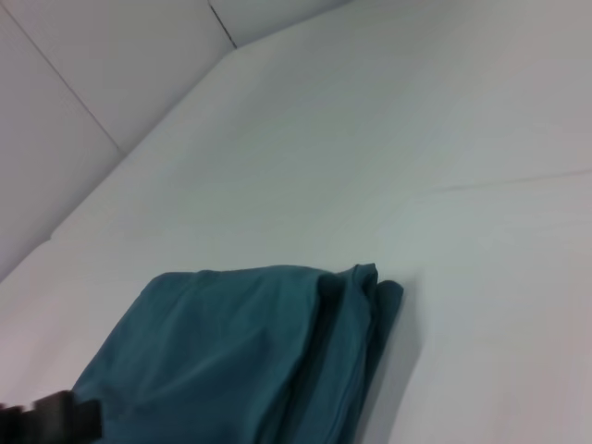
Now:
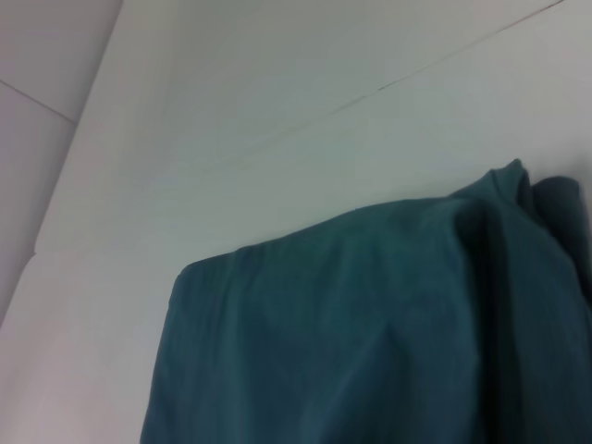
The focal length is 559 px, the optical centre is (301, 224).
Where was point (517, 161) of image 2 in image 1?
[373, 264]
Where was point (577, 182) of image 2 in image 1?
[403, 289]
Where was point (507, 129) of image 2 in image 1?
[387, 249]
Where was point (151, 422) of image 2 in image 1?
[92, 361]
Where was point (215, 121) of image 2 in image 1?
[228, 183]
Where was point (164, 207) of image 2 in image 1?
[165, 228]
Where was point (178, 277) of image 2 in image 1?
[154, 278]
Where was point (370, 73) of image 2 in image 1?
[335, 189]
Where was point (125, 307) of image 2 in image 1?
[105, 288]
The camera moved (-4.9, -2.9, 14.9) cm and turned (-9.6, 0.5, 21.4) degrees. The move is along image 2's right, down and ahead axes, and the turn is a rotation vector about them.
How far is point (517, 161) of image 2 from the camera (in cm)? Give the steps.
Same point in image 1: (373, 264)
Lens distortion: small
Without the rotation = (373, 264) rotated by (9.6, -0.5, -21.4) degrees = (361, 144)
Parallax in x = 361 - 517 = -156 px
Pixels from centre = 361 - 301 = 60 px
Depth = (focal length × move right - pixels from centre × move ahead) / parallax = (559 × (-4.9) - 60 × 14.9) / (-156) = (-2739.1 - 894) / (-156) = -3633.1 / (-156) = 23.3 cm
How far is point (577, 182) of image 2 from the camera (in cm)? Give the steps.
Same point in image 1: (403, 289)
Lens distortion: small
Without the rotation = (403, 289) rotated by (9.6, -0.5, -21.4) degrees = (397, 156)
Parallax in x = 397 - 577 = -180 px
Pixels from centre = 397 - 301 = 96 px
Depth = (focal length × move right - pixels from centre × move ahead) / parallax = (559 × (-4.9) - 96 × 14.9) / (-180) = (-2739.1 - 1430.4) / (-180) = -4169.5 / (-180) = 23.2 cm
